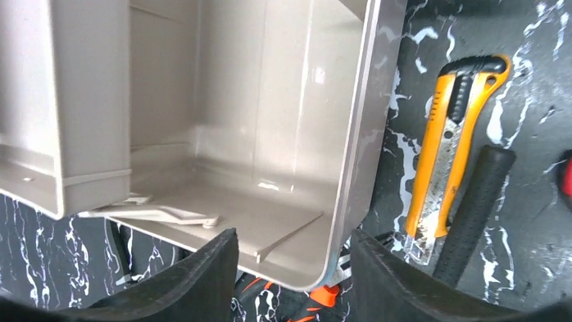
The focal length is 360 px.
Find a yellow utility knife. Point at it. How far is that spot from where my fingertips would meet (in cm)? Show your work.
Where the fingertips would meet: pixel (278, 232), depth ~ 14.9 cm
Yellow utility knife: pixel (449, 146), depth ~ 23.6 cm
Ahead = object depth - fingertip depth = 23.6 - 14.9 = 8.7 cm
Right of the fingertips ~ 10.9 cm
Down from the fingertips ~ -4.7 cm
Total distance = sqrt(ahead**2 + right**2 + down**2) = sqrt(8.7**2 + 10.9**2 + (-4.7)**2) = 14.7 cm
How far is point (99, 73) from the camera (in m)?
0.193
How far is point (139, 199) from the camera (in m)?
0.273
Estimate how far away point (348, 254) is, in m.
0.283
